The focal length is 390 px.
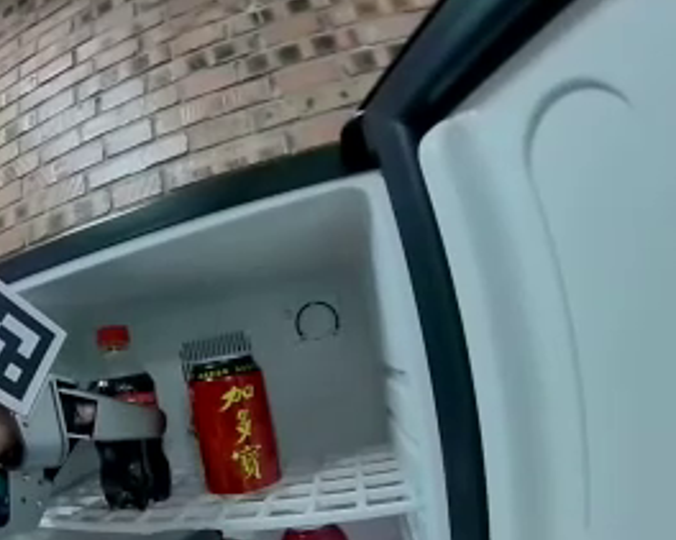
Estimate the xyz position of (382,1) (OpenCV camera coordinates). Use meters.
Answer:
(0.106, -0.516, 0.711)

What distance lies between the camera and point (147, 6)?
0.732 metres

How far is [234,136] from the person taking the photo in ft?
2.203

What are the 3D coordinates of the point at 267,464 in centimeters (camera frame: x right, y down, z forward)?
(-5.0, 15.2, 27.4)

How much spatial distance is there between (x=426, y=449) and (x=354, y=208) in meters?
0.142

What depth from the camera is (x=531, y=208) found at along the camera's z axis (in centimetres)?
12.7

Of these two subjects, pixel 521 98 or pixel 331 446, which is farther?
pixel 331 446

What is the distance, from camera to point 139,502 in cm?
24.8

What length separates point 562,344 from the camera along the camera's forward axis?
12.0cm

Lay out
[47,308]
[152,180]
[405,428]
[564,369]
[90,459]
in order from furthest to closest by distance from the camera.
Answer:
[152,180], [90,459], [47,308], [405,428], [564,369]

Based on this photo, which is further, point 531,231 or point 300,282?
point 300,282

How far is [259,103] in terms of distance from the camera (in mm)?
681

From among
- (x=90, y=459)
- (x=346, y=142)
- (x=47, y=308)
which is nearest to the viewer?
(x=346, y=142)

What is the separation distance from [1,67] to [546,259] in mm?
1221

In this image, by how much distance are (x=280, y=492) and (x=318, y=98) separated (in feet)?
2.059

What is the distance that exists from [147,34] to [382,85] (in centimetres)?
81.4

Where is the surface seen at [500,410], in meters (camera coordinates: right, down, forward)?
(0.055, 0.044, 0.123)

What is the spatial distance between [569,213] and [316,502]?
23.5 cm

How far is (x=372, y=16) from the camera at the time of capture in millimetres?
705

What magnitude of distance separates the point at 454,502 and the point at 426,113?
0.153 m

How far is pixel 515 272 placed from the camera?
0.419 feet

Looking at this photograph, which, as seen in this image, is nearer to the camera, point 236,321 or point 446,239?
point 446,239

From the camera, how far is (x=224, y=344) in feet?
1.334
